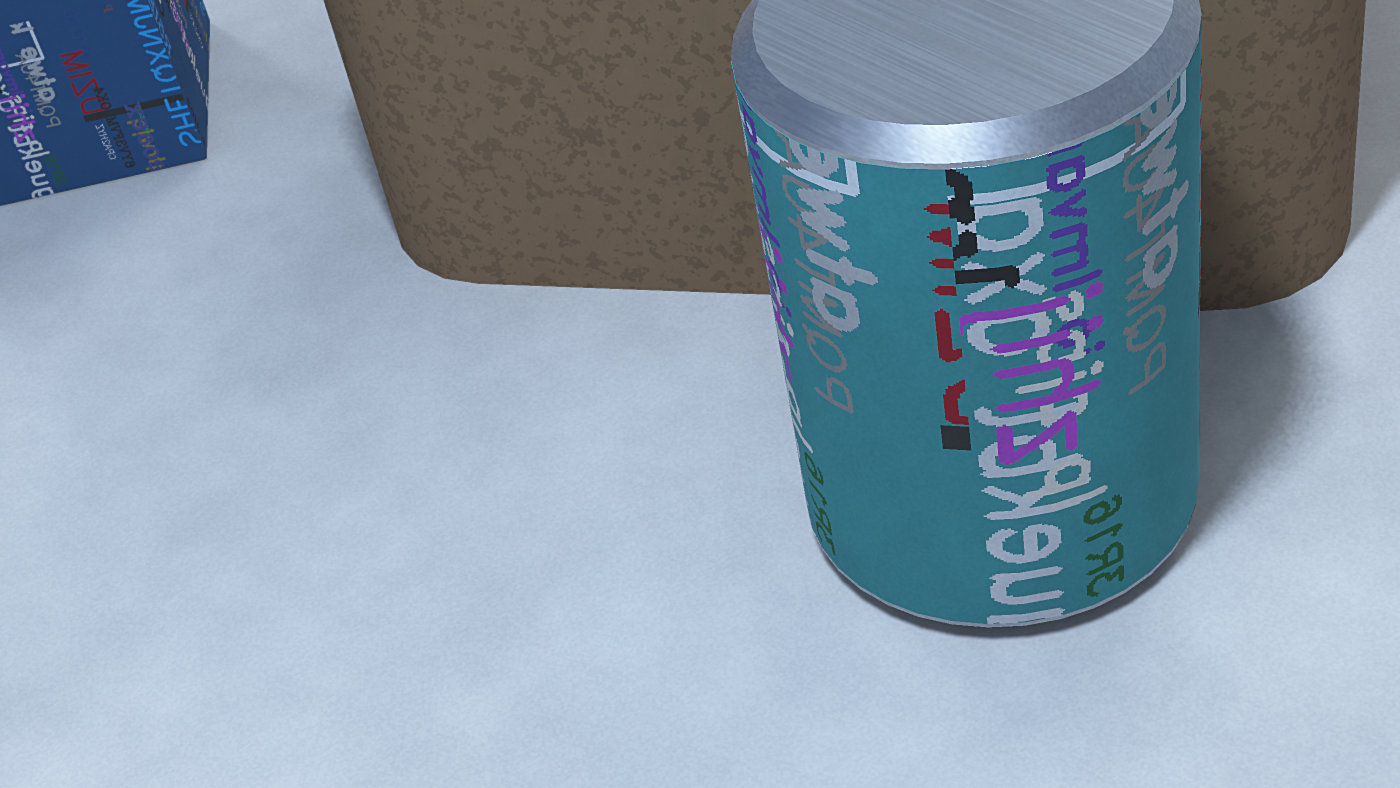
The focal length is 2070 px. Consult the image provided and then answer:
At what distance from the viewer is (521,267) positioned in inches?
18.41

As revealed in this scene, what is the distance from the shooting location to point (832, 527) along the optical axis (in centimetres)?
37.7

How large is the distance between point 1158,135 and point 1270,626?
0.10 m

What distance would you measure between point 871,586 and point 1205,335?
0.10 m

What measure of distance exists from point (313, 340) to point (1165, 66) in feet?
0.74

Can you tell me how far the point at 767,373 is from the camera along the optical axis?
43.6 centimetres

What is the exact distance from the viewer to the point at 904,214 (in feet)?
1.02

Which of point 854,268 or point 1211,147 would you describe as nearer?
point 854,268

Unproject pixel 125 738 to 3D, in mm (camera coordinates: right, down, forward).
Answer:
(-107, 64, 387)

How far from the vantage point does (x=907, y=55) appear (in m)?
0.32

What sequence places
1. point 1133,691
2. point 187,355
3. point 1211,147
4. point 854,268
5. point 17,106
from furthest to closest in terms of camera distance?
1. point 17,106
2. point 187,355
3. point 1211,147
4. point 1133,691
5. point 854,268

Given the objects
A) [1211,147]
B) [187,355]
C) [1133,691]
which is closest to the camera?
[1133,691]

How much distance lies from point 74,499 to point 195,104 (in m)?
0.13

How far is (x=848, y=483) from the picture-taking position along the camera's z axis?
362 mm

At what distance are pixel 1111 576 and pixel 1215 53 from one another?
0.10 m

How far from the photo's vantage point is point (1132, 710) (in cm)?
35.6

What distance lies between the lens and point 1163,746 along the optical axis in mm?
350

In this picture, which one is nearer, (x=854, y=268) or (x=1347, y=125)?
(x=854, y=268)

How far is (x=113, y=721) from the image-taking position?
39.1 centimetres

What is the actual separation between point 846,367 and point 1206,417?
0.10 metres

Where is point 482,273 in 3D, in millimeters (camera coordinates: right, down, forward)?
(-49, -27, 472)

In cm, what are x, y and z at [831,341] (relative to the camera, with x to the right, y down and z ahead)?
(2.2, -0.9, 33.9)
